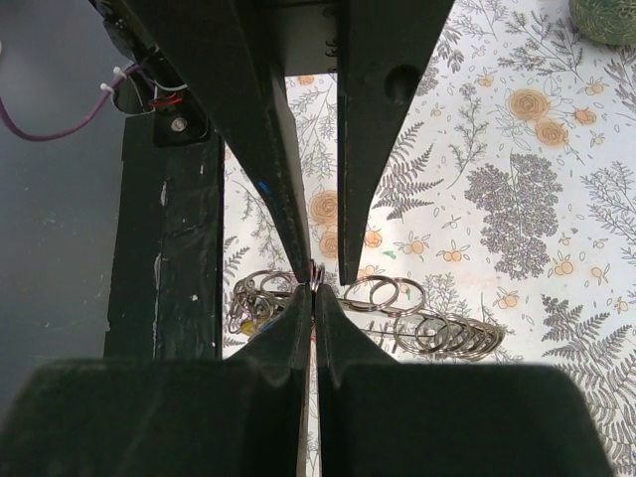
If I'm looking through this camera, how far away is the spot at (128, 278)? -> Approx. 41.4 centimeters
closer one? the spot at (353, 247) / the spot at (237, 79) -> The spot at (237, 79)
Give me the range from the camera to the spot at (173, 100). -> Approx. 47.9 centimeters
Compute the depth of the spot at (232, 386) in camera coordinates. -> Approx. 3.3 centimeters
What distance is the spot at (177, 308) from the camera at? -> Approx. 39.5 centimeters
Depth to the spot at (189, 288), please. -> Approx. 40.0 centimeters
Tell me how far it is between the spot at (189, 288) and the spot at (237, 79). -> Approx. 34.3 centimeters
